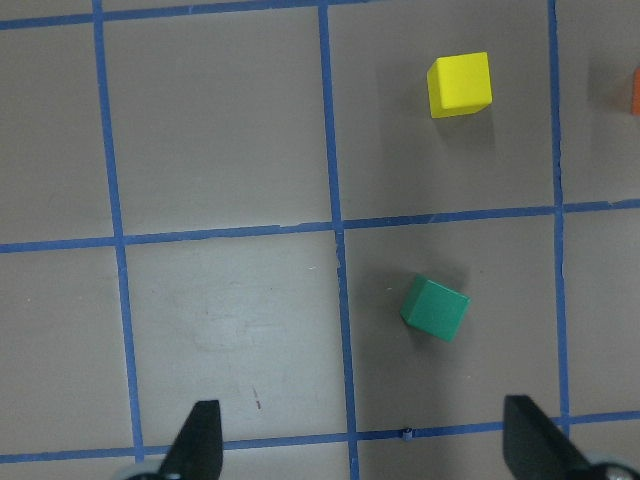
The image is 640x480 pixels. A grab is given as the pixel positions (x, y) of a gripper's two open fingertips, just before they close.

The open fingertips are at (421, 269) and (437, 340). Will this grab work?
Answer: Yes

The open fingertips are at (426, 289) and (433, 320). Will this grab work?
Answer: No

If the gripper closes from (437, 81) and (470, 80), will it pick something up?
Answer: No

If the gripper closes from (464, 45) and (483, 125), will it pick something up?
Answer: Yes

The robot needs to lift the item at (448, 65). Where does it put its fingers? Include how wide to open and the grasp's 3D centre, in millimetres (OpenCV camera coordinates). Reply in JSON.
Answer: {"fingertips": [[414, 94], [497, 82]], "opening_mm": 87, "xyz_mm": [137, -158, 477]}

